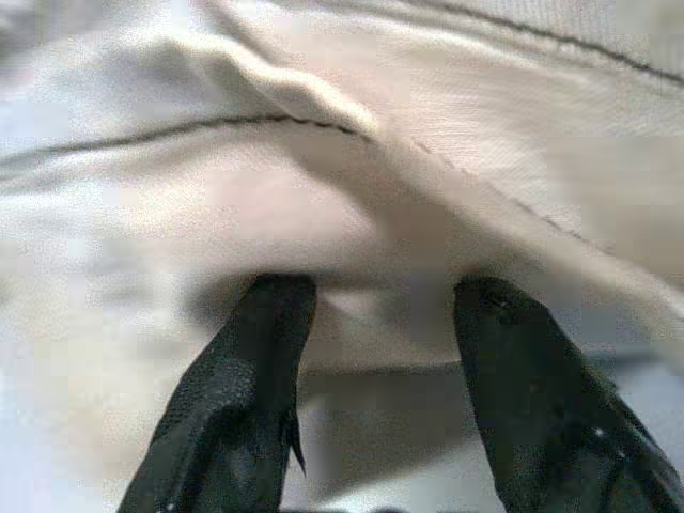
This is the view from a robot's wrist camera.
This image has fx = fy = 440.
Query: Check whether the distance from the camera to the point at column 340, row 271 exceeds 4 cm. (Y/N)
Result: Y
Query: Find the depth of the point at column 344, row 316. Use cm.
Result: Around 9.8 cm
Query: how far away is the point at column 211, row 169 from the camera in this shot
Use cm.
Result: Around 8.0 cm
Query: How far is the point at column 466, row 20 away from the point at column 332, row 16? Use cm.
Result: Around 2.1 cm
Query: Depth reading at the point at column 337, row 222? Use cm.
Result: Around 7.8 cm
Query: Estimate how far from the lens the point at column 332, row 16 is. Use cm.
Result: Around 6.8 cm
Query: What is the distance between the camera and the point at column 466, row 20? Use cm.
Result: Around 6.6 cm
Query: i need the depth for the point at column 242, row 395
Use cm.
Result: Around 6.2 cm
